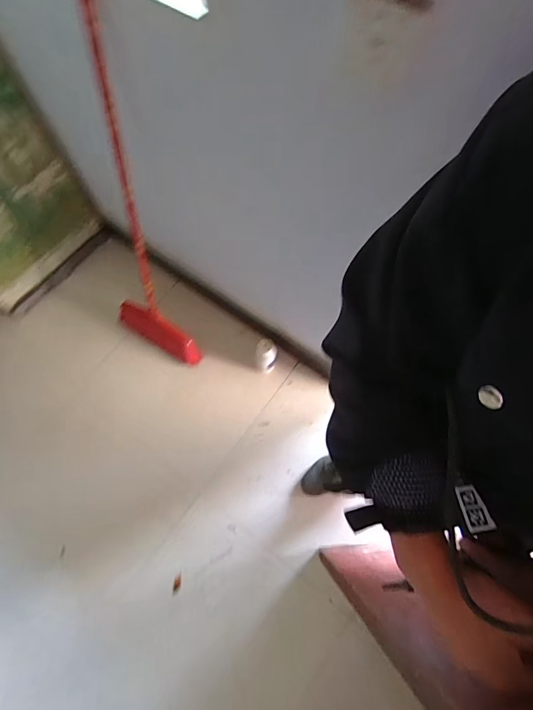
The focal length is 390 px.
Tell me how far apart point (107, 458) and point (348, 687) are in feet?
3.205

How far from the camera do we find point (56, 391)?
131.1 cm

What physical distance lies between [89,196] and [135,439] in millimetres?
833

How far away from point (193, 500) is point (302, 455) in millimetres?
377

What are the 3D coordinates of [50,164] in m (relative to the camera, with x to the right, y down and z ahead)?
(-0.645, -0.570, 1.154)

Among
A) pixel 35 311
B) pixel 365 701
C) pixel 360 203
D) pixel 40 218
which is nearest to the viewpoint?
pixel 360 203

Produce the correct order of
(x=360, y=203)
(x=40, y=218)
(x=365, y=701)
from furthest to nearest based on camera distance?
(x=40, y=218)
(x=365, y=701)
(x=360, y=203)

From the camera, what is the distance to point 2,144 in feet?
3.409

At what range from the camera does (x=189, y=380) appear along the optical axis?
1.344 meters

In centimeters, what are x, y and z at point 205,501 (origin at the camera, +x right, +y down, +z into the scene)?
(-19.4, 46.5, 122.5)

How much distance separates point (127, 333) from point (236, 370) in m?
0.419

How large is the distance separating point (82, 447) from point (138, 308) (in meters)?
0.498

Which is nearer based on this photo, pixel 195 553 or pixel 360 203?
pixel 360 203

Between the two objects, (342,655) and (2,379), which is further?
(2,379)

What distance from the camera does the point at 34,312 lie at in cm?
136.4

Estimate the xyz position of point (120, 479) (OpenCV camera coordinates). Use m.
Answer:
(-0.472, 0.404, 1.251)

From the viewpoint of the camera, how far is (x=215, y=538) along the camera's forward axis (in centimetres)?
118.9

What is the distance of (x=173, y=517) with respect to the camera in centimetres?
120.5

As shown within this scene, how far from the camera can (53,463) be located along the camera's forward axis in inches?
49.04

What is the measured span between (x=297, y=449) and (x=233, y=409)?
0.838ft

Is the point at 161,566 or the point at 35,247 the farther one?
the point at 35,247

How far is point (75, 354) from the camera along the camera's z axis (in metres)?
1.338

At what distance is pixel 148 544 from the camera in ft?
3.842
